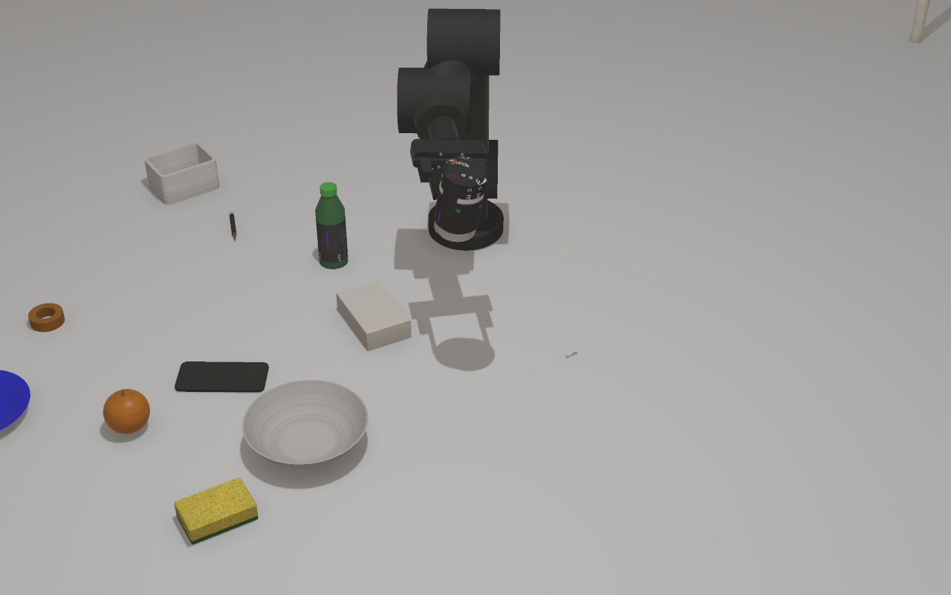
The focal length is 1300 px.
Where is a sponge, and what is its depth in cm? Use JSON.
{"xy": [215, 510], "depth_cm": 185.8}
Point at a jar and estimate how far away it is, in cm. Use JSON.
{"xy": [460, 198], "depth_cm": 193.8}
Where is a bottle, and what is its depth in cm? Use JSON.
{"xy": [330, 228], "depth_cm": 233.6}
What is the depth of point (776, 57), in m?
3.089
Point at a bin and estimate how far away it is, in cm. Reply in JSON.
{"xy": [182, 172], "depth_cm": 254.1}
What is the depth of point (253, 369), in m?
2.146
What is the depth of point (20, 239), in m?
2.465
